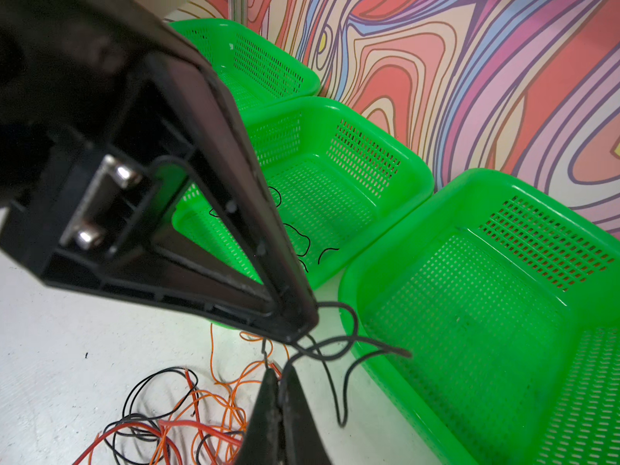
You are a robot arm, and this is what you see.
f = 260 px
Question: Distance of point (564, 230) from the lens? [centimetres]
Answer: around 41.0 centimetres

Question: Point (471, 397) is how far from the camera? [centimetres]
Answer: around 32.5 centimetres

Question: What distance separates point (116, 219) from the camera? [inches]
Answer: around 2.6 inches

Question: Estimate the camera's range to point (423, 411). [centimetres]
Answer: around 21.6 centimetres

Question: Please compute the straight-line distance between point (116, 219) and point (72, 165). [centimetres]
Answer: around 1.8 centimetres

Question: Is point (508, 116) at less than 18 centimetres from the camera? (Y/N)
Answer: N

